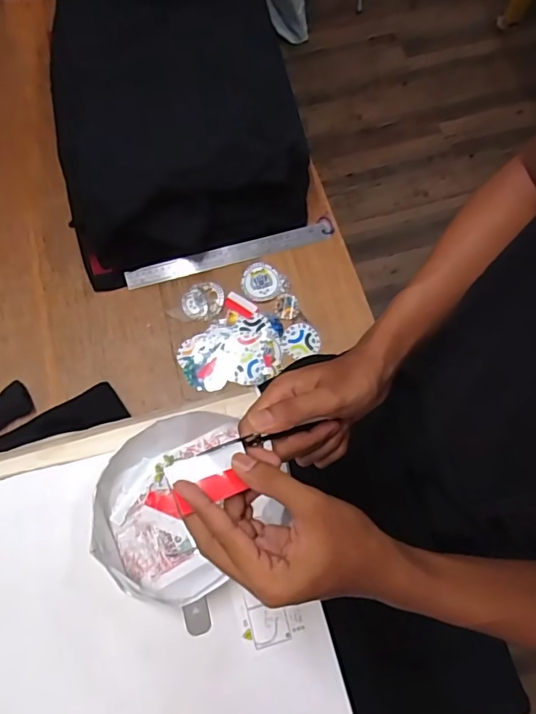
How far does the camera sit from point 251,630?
19.94 inches

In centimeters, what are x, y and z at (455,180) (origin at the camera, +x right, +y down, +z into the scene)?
(65.7, -61.7, 176.3)

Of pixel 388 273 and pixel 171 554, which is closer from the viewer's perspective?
pixel 171 554

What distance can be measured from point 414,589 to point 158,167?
573mm

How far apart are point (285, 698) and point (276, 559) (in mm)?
239

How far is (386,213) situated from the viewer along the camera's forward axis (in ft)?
5.656

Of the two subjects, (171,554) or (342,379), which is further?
(171,554)

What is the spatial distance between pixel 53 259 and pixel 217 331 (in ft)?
0.942

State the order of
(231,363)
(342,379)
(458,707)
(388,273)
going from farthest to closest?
(388,273) → (231,363) → (458,707) → (342,379)

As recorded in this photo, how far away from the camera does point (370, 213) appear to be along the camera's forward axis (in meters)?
1.723

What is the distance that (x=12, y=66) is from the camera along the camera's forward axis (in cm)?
92.2

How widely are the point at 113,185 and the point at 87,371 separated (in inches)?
10.42

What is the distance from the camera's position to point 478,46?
199.0 cm

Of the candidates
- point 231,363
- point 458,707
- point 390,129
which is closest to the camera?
point 458,707

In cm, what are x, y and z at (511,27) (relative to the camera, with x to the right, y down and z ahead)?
(96.2, -129.8, 197.1)

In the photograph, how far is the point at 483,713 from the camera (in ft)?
2.005

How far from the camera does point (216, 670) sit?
1.633ft

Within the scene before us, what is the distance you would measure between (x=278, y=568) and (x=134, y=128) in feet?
2.002

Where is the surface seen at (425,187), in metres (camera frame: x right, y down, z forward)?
(0.549, -0.593, 1.762)

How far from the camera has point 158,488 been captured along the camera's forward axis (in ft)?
1.764

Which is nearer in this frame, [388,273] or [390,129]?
[388,273]

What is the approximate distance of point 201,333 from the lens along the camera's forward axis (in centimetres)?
77.3

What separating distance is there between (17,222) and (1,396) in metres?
0.285
